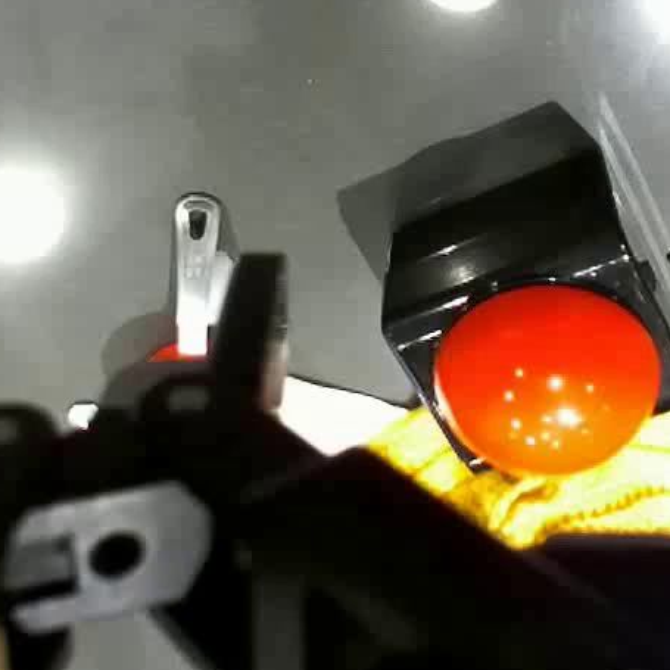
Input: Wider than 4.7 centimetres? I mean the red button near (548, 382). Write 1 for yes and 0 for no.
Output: 1
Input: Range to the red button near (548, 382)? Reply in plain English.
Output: The red button near (548, 382) sits 0.418 metres from the camera.
